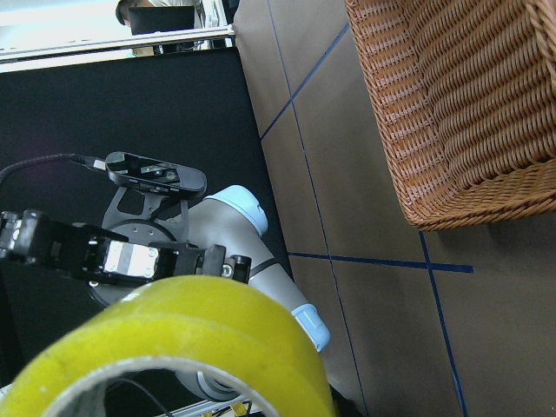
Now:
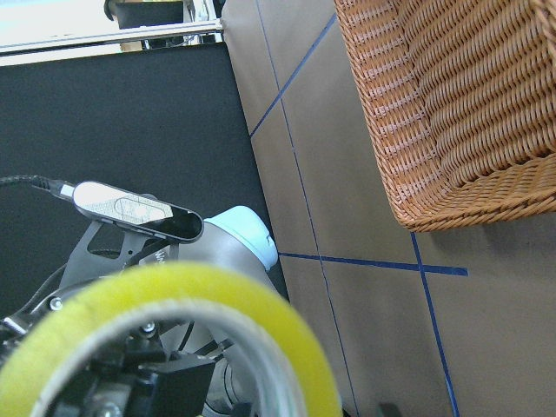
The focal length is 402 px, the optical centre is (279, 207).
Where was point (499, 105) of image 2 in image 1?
[502, 114]
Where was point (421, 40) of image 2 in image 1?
[430, 52]
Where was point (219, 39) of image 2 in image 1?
[229, 44]
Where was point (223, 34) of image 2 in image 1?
[235, 39]
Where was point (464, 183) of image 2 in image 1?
[470, 186]
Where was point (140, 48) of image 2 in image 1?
[152, 53]
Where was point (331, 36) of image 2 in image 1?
[343, 45]
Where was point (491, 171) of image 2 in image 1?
[495, 175]
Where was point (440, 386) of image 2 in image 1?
[446, 379]
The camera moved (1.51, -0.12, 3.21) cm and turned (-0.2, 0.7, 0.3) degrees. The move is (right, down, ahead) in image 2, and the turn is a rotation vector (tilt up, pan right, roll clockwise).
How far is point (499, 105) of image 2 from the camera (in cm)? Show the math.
Same point in image 1: (502, 114)
Lens distortion: small
Corrected for the turn = (502, 114) rotated by (0.2, -0.7, -0.3) degrees = (495, 112)
Parallax in y = 112 − 105 = 7 px, too small to triangulate
Depth by eye ≈ 36.0 cm
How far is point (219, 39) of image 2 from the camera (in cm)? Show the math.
Same point in image 1: (229, 44)
Lens distortion: small
Corrected for the turn = (229, 44) rotated by (0.2, -0.7, -0.3) degrees = (223, 42)
Parallax in x = 223 − 219 = 4 px, too small to triangulate
Depth by eye ≈ 135.7 cm
